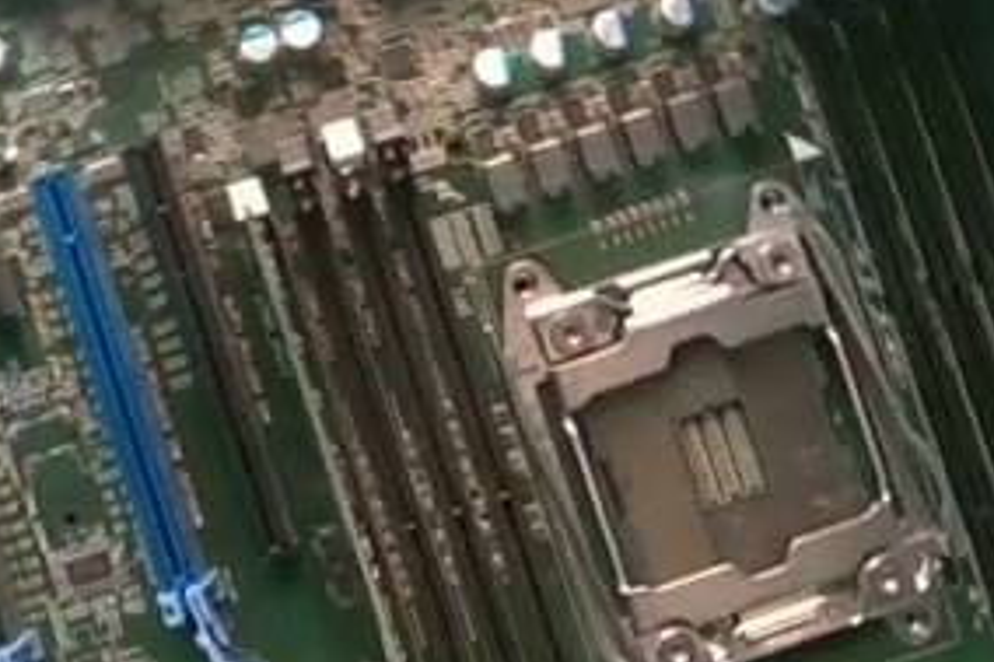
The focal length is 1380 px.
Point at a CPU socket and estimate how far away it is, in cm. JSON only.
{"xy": [708, 404], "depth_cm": 29.2}
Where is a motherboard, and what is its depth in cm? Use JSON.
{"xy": [519, 327], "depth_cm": 29.4}
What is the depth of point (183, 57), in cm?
29.9
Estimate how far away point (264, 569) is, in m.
0.29
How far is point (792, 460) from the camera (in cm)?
29.1
